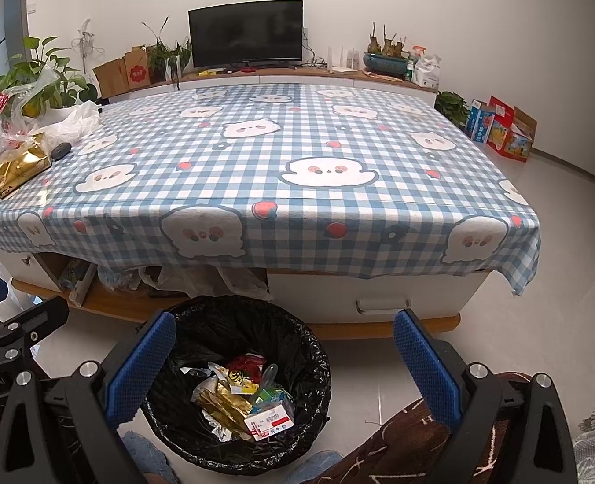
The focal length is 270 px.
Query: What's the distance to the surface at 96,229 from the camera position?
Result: Roughly 11.7 in.
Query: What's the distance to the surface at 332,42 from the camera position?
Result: Roughly 56.2 in.
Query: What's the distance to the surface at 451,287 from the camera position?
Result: Roughly 17.5 in.
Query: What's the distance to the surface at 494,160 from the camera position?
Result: Roughly 61.1 in.
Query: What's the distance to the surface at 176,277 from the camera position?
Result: Roughly 19.8 in.
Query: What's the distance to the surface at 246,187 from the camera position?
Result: Roughly 12.3 in.
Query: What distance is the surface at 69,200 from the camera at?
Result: Roughly 11.8 in.
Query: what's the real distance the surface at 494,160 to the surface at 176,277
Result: Roughly 83.0 in.
